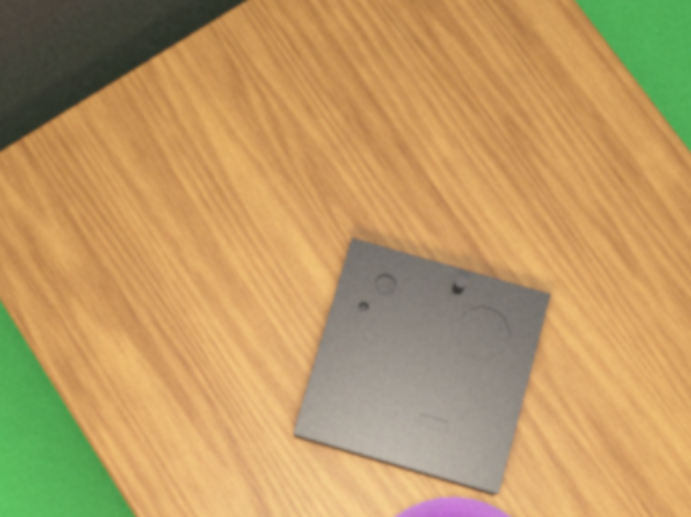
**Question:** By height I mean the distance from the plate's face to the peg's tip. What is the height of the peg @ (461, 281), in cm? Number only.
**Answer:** 3.5

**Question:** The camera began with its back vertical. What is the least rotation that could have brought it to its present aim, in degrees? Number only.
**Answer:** 76

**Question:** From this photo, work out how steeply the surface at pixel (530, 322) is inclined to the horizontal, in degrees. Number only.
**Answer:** 0

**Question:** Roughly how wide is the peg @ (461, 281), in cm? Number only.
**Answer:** 1.1

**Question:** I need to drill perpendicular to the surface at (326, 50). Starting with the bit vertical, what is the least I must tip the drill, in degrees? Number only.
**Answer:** 0

